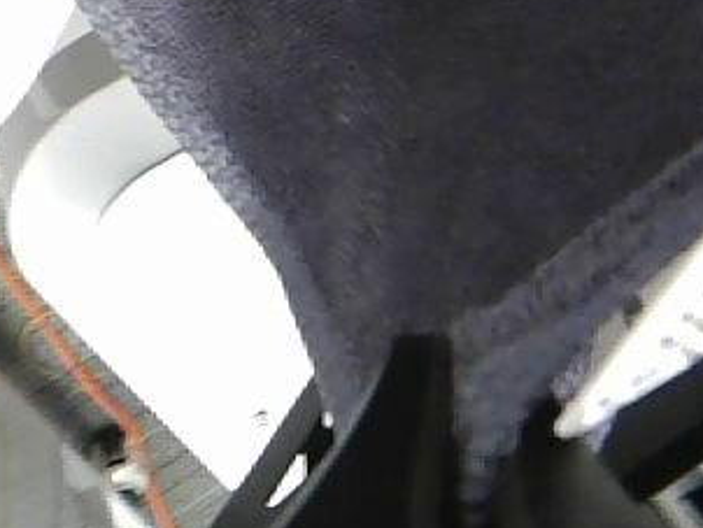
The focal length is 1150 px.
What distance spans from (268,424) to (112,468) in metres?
0.61

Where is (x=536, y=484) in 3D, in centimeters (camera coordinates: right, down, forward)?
(1.4, 1.7, 8.9)

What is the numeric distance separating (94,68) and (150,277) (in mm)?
95

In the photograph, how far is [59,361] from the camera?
1114 millimetres

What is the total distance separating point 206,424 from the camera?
21.61 inches

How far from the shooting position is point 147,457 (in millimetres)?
1141

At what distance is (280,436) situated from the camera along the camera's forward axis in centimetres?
38.8

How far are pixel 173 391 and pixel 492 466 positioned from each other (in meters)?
0.45

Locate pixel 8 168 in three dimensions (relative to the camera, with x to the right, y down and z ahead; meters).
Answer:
(-0.124, -0.035, 0.429)

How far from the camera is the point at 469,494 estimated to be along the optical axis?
3.72 inches

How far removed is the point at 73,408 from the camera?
1121 mm

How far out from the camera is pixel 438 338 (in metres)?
0.12

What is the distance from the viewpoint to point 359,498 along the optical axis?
0.288 feet

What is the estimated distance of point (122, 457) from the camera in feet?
3.73

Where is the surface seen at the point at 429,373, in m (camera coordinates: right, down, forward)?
(0.007, 0.010, 0.108)
